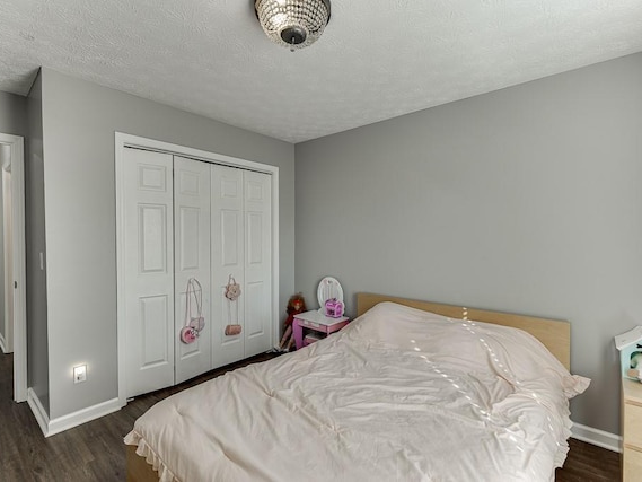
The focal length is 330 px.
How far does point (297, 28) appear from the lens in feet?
4.95

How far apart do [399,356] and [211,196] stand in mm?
2205

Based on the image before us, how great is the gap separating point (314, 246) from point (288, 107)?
60.6 inches

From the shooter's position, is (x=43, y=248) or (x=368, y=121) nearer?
(x=43, y=248)

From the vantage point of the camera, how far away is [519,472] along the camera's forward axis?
118 cm

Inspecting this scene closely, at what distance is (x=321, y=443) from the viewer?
131cm

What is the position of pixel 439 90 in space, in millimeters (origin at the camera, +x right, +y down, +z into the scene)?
(893, -1133, 2487)

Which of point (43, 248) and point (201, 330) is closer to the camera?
point (43, 248)

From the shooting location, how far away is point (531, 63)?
82.8 inches

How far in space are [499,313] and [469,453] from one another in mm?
1442

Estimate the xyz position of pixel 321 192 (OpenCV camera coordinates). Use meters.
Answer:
(0.00, -0.54, 3.66)

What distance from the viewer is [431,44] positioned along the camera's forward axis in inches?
74.5

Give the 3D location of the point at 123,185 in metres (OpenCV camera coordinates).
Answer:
(-1.55, -0.43, 2.55)

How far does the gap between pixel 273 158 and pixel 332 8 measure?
2.21 m

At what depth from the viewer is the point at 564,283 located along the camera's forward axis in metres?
2.23

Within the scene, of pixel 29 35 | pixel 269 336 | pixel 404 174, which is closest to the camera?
pixel 29 35

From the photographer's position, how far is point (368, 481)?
110 centimetres

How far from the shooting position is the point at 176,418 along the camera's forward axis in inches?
58.1

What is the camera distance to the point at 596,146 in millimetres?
2117

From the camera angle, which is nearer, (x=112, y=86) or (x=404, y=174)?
(x=112, y=86)

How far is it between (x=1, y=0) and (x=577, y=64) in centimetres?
320

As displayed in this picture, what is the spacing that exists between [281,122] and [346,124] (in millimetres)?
640

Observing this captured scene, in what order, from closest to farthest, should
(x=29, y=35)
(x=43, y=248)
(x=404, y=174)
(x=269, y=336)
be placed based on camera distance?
(x=29, y=35), (x=43, y=248), (x=404, y=174), (x=269, y=336)
